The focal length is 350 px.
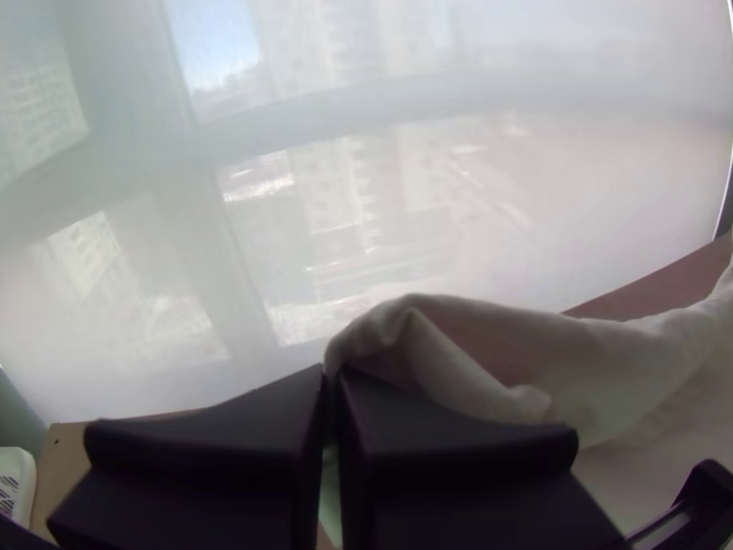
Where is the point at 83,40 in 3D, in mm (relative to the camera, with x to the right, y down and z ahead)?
(-296, -263, 220)

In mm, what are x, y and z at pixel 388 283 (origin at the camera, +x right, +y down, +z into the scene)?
(30, 12, 487)

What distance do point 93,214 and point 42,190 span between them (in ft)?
0.290

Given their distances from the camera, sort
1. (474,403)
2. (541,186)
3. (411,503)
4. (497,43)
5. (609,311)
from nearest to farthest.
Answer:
(411,503), (474,403), (609,311), (497,43), (541,186)

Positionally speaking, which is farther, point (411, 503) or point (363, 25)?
point (363, 25)

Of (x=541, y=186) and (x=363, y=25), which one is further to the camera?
(x=541, y=186)

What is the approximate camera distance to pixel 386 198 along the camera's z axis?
1.376ft

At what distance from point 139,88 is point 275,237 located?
24.4 cm

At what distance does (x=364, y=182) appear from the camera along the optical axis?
403mm

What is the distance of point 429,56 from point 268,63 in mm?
175

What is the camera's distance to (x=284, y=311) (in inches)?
18.69

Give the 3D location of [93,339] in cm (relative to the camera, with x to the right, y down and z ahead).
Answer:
(-43.1, 10.3, 42.8)

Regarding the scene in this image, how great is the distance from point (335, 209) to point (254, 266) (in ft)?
0.414

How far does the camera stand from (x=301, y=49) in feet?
0.996

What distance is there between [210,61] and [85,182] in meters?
0.211

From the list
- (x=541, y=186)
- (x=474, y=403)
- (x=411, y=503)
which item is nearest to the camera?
(x=411, y=503)

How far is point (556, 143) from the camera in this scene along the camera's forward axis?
421mm

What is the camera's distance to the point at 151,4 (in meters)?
0.228

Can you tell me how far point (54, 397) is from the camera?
0.474 metres

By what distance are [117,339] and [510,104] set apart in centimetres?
65.4

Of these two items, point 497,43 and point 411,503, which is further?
point 497,43

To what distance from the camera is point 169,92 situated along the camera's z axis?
291 millimetres

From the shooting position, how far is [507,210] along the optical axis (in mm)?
463
